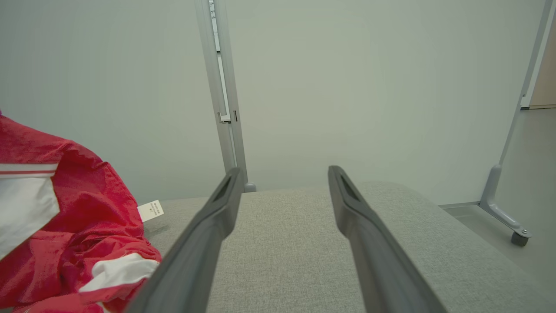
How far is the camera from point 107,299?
15.8 centimetres

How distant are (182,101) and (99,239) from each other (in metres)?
0.483

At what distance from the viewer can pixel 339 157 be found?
2.499 feet

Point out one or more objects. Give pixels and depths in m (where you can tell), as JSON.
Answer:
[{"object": "garment", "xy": [73, 243]}, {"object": "wheeled frame leg", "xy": [503, 216], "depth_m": 0.780}]

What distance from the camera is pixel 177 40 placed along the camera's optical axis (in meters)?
0.604

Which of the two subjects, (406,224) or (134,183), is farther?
(134,183)

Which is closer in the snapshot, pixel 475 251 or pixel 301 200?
pixel 475 251

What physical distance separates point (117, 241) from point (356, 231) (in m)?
0.284

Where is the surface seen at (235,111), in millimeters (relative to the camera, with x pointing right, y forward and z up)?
(-138, 694, 144)

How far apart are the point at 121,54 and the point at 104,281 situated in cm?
66.8

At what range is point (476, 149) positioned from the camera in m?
0.764

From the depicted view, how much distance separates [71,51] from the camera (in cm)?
59.0

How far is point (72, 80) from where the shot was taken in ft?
2.024

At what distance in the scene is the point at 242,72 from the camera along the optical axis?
2.142 feet

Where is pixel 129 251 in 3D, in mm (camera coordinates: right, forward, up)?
(-149, 210, -95)

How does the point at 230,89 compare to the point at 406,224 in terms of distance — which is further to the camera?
the point at 230,89

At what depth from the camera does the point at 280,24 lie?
608mm

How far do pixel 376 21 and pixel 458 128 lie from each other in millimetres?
470
